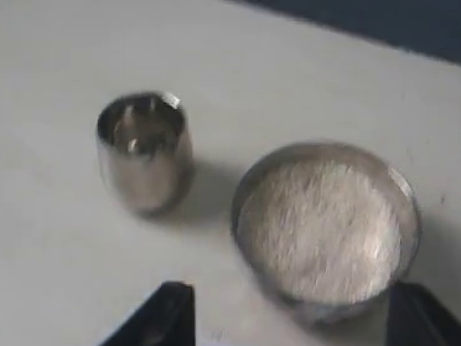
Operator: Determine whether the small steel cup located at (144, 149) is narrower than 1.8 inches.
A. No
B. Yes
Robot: A.
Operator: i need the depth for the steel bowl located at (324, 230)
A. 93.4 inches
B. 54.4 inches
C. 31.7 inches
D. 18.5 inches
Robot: D.
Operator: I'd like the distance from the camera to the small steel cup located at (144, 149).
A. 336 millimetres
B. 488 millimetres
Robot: B.
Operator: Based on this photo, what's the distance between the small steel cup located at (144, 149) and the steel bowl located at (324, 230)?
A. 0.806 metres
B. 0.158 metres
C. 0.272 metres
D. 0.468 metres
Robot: B.
